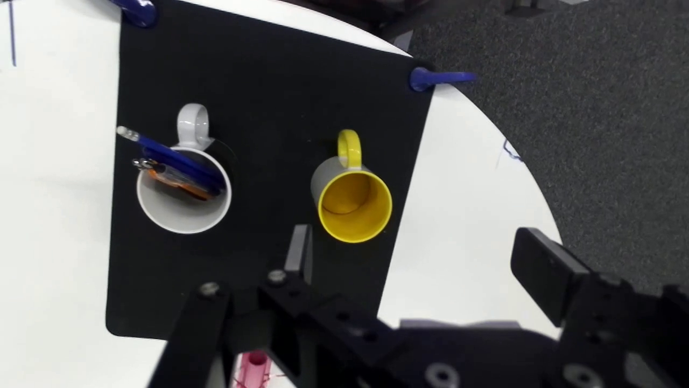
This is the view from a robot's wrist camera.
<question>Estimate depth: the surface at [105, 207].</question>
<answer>About 451 mm.</answer>
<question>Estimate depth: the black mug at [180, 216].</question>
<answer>About 413 mm.</answer>
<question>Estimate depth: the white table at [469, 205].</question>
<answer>About 531 mm.</answer>
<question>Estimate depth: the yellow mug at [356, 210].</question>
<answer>About 487 mm.</answer>
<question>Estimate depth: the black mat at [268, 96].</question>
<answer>About 447 mm.</answer>
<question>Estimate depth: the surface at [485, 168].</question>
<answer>About 519 mm.</answer>
